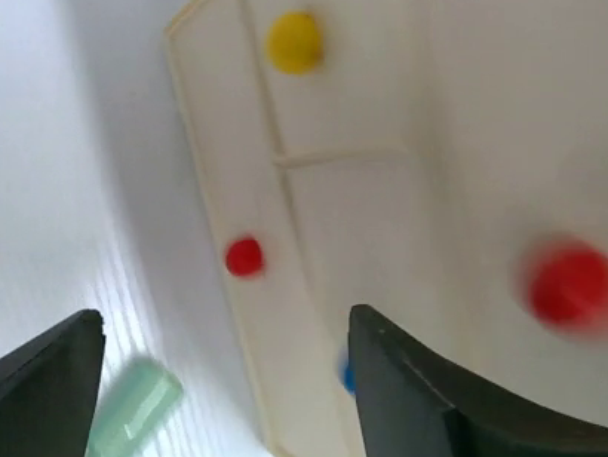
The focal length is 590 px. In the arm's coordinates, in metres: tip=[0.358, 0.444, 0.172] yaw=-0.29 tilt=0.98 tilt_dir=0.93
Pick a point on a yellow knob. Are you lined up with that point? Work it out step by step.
Yellow knob: at (294, 40)
Where the gripper would land, going straight down: (98, 293)
Error right in the picture ≈ 0.032 m
Error up in the picture ≈ 0.083 m
Picture right, in the arm's axes = (cos(yaw), sin(yaw)) = (cos(-0.29), sin(-0.29)) = (0.958, -0.286)
Picture up, in the arm's axes = (-sin(yaw), cos(yaw)) = (0.286, 0.958)
Move = error right · picture right + error up · picture up = 0.032 · (0.958, -0.286) + 0.083 · (0.286, 0.958) = (0.054, 0.070) m
New position = tip + move = (0.358, 0.444) + (0.054, 0.070) = (0.412, 0.514) m
Length of the move = √(0.054² + 0.070²) = 0.088 m
Lined up (within 0.02 m)? 0.088 ≥ 0.02, so no
